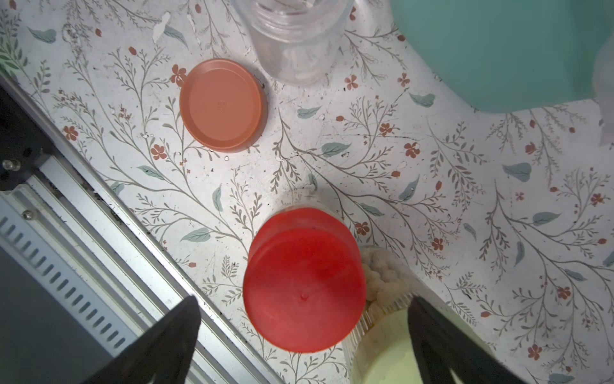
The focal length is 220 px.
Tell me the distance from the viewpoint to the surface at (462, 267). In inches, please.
Roughly 9.8 in.
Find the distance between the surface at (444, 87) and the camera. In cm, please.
Roughly 22.7 cm.
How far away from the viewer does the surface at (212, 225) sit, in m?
Roughly 0.240 m.
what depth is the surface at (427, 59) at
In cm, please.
Roughly 21.3 cm.
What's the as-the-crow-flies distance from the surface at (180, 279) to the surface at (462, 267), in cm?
Roughly 32.6 cm.
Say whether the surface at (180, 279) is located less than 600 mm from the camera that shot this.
Yes.
